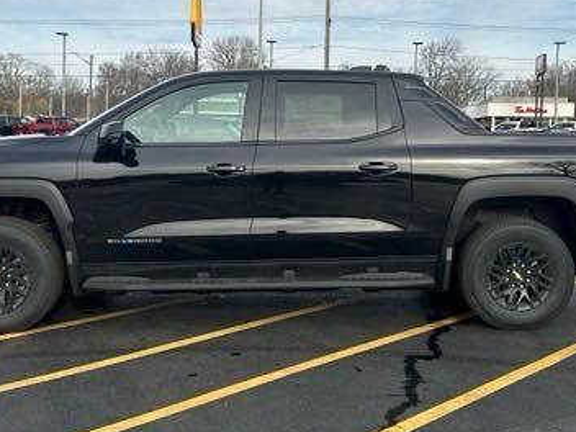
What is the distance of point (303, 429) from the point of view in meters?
4.02

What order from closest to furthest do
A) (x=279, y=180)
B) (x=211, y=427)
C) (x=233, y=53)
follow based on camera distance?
(x=211, y=427), (x=279, y=180), (x=233, y=53)

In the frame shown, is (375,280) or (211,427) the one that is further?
(375,280)

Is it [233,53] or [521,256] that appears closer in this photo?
[521,256]

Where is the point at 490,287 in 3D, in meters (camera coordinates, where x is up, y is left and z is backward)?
(-0.52, -1.48, -5.69)

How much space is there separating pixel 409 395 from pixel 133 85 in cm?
7359

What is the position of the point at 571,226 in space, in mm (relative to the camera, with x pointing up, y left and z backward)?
(-79, -2121, -5744)

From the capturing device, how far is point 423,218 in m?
5.45

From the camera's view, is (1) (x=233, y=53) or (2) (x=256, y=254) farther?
(1) (x=233, y=53)

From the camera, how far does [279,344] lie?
17.8 feet

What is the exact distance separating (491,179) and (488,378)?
1.46 m

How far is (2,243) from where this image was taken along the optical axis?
218 inches

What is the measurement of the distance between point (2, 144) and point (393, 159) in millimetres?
2734

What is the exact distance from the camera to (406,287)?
5519 mm

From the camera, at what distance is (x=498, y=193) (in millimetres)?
5441

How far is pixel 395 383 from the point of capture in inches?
183

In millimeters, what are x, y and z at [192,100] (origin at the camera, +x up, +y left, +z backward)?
(824, 680, -5562)

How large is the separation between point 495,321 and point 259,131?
7.23 feet

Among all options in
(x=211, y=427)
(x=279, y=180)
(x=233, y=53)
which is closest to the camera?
(x=211, y=427)

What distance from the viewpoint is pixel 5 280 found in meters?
5.66

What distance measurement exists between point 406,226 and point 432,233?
0.64 ft

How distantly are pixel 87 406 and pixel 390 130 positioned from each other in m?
2.72

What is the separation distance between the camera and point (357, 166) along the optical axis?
538cm
